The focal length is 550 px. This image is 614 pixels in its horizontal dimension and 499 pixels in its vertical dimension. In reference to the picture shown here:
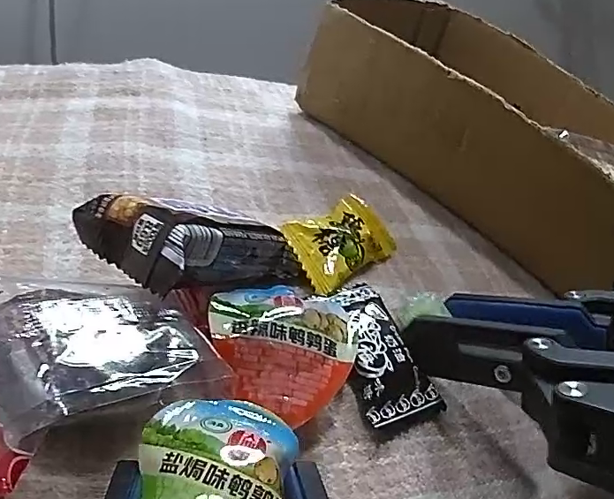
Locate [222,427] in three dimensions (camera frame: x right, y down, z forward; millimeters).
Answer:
(-18, 38, 111)

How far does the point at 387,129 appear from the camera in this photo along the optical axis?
25.2cm

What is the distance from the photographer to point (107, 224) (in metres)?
0.132

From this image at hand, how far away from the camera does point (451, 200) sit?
247 millimetres

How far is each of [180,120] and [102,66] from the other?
0.215 ft

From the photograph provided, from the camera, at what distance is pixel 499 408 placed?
0.559 ft

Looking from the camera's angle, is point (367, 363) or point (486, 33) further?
point (486, 33)

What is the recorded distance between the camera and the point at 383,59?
0.764 ft

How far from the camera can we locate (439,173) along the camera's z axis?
0.803 feet

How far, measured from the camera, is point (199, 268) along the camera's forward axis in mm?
136

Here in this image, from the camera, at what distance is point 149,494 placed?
9.7 centimetres

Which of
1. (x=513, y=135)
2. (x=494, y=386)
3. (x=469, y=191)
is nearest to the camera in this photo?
(x=494, y=386)

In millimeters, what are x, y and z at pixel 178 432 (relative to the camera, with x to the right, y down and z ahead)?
(-27, 38, 107)

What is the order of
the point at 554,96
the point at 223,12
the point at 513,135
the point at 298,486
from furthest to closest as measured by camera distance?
the point at 223,12 → the point at 554,96 → the point at 513,135 → the point at 298,486

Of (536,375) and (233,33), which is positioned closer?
(536,375)

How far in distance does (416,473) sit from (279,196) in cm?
12.1

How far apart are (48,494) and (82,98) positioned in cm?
18.8

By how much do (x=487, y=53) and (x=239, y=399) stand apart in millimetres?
328

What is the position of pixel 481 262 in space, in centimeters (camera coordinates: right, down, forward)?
(7.6, 0.4, 23.0)

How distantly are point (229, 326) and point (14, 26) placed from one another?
0.633m

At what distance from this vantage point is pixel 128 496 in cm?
9.3

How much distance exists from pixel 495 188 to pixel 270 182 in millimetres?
97

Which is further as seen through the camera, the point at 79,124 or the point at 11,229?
the point at 79,124
